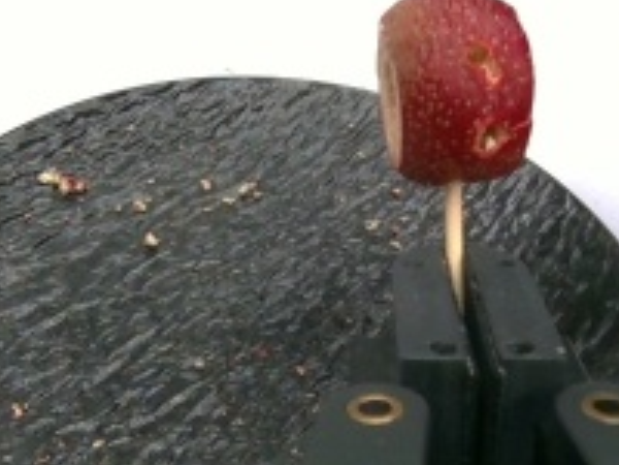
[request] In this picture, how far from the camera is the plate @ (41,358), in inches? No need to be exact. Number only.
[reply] 7
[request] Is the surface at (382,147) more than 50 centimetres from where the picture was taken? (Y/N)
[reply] N.
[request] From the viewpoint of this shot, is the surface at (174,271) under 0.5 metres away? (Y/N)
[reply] Y.
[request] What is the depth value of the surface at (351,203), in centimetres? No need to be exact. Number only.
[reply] 22
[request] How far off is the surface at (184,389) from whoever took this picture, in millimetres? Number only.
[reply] 168
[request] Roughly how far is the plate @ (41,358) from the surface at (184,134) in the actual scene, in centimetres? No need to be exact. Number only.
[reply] 9
